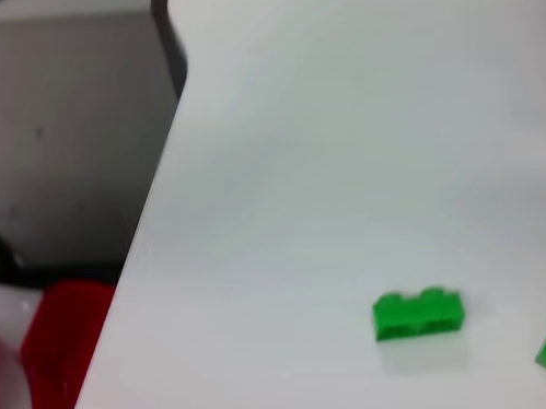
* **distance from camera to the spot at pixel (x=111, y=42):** 0.767 m
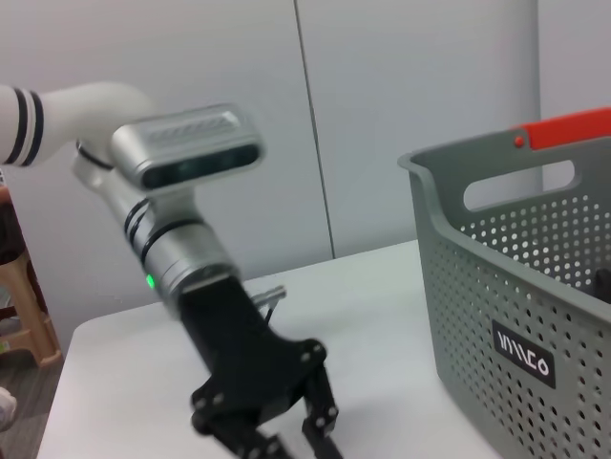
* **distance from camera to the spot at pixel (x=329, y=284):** 0.738 m
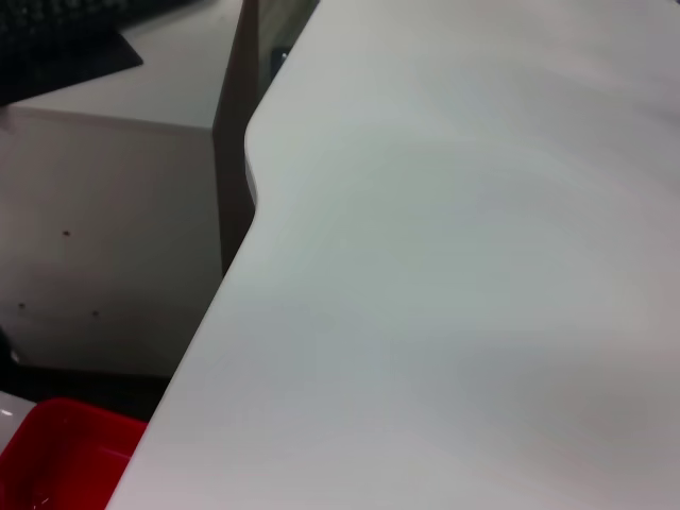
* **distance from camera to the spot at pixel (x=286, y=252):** 0.270 m
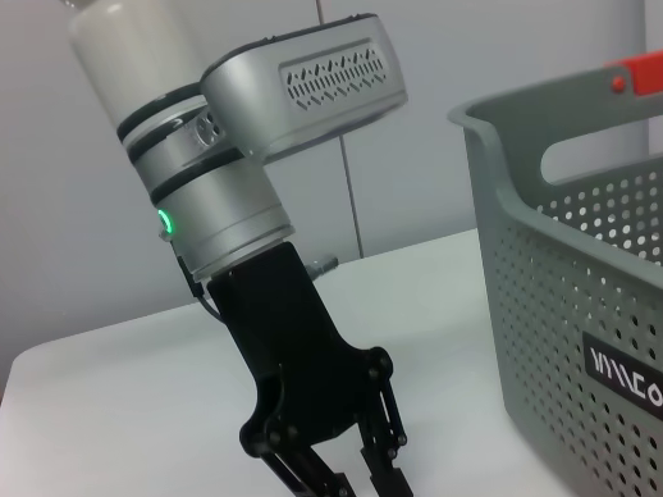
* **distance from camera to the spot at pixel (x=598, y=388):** 0.347 m
